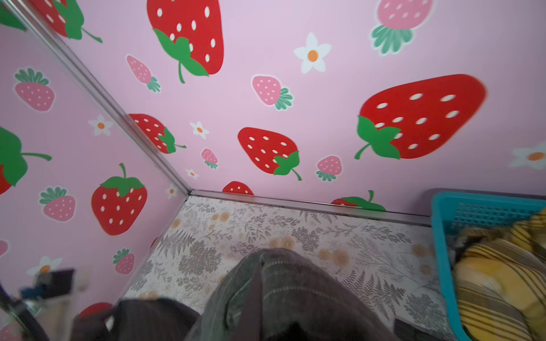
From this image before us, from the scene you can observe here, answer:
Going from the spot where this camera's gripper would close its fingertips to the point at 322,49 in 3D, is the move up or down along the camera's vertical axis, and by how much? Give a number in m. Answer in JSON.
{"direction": "up", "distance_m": 0.238}

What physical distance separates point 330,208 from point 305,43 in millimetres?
438

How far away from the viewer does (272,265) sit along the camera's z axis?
0.286 ft

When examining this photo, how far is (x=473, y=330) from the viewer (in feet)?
0.907

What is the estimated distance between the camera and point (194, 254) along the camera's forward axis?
2.075 feet

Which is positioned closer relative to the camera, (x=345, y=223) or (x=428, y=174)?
(x=428, y=174)

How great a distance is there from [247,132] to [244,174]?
0.184m

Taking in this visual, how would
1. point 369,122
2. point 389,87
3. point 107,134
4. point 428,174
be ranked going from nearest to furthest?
1. point 389,87
2. point 369,122
3. point 428,174
4. point 107,134

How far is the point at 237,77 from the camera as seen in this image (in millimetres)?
420

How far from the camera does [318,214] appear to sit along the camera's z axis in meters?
0.586

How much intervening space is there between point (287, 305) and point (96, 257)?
802mm

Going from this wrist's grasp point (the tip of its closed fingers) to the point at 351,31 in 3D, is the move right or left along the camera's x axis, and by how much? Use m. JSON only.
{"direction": "right", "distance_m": 0.128}

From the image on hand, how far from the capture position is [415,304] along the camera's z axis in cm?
38.6

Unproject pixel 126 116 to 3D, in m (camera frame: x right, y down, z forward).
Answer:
(-0.490, -0.160, 0.653)

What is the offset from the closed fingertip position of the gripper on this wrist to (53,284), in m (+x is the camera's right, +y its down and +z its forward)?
(-0.277, 0.092, 0.151)

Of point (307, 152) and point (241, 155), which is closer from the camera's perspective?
point (307, 152)

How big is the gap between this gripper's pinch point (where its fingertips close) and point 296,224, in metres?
0.514

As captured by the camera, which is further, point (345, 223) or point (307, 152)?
point (345, 223)

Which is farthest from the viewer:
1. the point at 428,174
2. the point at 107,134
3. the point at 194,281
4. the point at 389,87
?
the point at 107,134

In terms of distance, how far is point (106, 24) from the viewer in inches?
17.22

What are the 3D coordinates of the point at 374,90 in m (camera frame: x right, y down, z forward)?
(0.187, -0.128, 0.344)

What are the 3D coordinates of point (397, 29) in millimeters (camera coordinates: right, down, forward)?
(184, -186, 277)

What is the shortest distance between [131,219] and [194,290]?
0.352 m

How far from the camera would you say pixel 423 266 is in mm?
422

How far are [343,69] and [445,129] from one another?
21.3cm

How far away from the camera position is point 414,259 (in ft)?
1.429

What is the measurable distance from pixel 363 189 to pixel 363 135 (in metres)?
0.172
